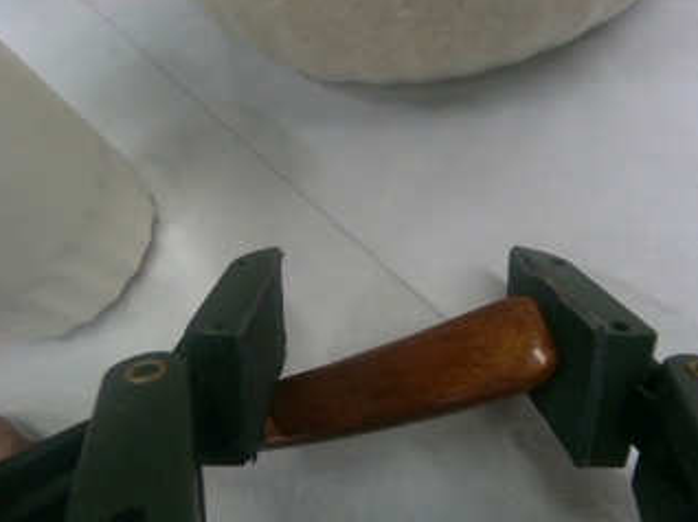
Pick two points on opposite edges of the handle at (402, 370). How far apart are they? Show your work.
Physical span ~ 1.3 cm
Opposite edges: (393, 344), (420, 418)
Span in pixels = sqrt((420 - 393)**2 + (418 - 344)**2) = 79 px
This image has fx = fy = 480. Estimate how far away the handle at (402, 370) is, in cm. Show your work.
Distance = focal length * physical span / span in pixels = 480 * 1.3 / 79 = 7.9 cm
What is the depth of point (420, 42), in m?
0.110
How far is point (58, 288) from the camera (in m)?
0.119
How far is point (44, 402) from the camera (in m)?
0.132
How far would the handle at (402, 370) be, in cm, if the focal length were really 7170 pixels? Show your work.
Distance = focal length * physical span / span in pixels = 7170 * 1.3 / 79 = 118.0 cm
